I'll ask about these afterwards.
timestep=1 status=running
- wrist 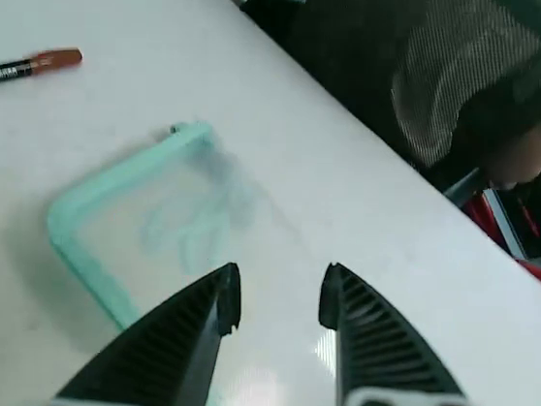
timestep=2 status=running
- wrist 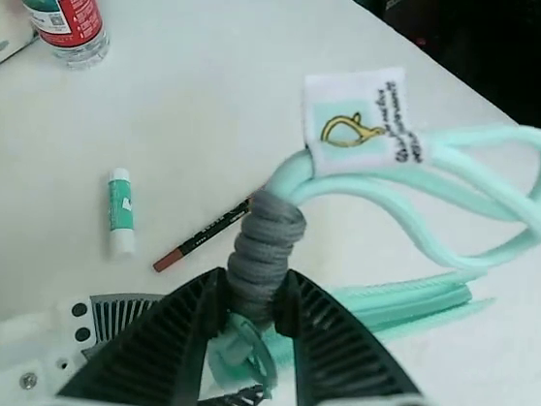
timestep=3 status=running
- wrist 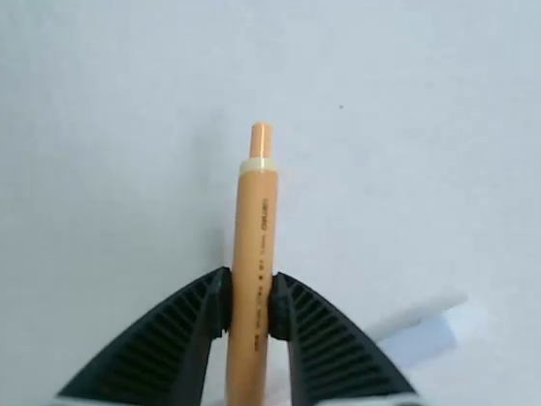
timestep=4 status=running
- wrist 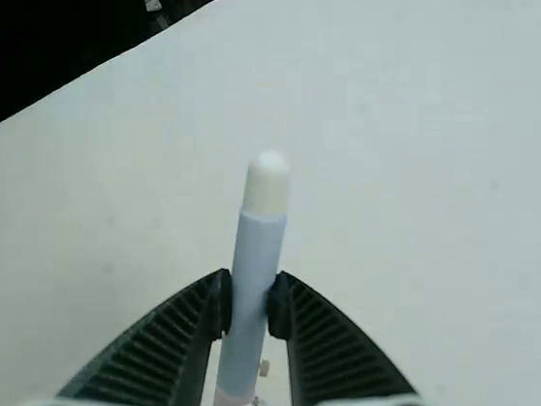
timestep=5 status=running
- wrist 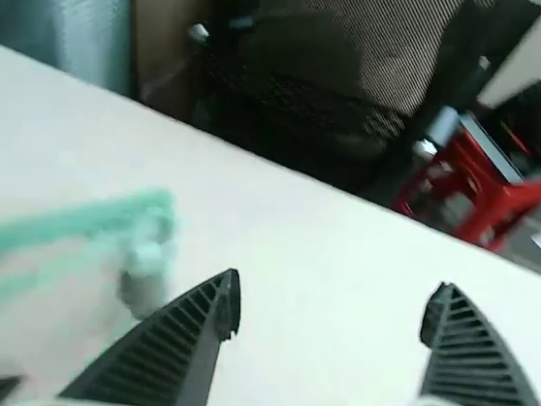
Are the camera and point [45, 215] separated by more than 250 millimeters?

Yep

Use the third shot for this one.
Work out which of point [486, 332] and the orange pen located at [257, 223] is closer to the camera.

The orange pen located at [257, 223] is closest.

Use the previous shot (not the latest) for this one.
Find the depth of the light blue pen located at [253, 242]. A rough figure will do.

Depth: 126 millimeters.

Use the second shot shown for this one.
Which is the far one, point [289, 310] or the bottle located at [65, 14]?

Probably the bottle located at [65, 14].

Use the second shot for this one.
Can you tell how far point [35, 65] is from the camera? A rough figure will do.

Around 430 millimeters.

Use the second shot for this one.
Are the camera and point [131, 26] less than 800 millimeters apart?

Yep

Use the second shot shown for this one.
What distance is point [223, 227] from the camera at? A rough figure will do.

It's about 372 millimeters away.

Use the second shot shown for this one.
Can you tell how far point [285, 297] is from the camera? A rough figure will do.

Roughly 122 millimeters from the viewpoint.

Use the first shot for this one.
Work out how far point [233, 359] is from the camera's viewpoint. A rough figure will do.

Approximately 240 millimeters.

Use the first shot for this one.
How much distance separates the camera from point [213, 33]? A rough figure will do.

Its depth is about 415 millimeters.

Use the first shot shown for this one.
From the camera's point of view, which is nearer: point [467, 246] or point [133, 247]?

Closer: point [133, 247]

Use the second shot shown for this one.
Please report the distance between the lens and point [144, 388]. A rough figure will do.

84 millimeters, roughly.

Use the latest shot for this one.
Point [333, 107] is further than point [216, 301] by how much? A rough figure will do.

By about 631 millimeters.

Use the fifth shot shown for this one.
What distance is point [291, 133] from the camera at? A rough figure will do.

The camera is 810 millimeters from point [291, 133].

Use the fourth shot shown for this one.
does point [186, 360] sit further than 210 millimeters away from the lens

Nope

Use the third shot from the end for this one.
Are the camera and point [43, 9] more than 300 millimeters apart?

Nope

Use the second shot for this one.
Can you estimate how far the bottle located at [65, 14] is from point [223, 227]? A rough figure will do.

232 millimeters or so.

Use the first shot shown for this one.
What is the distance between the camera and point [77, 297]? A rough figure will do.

I'd say 217 millimeters.

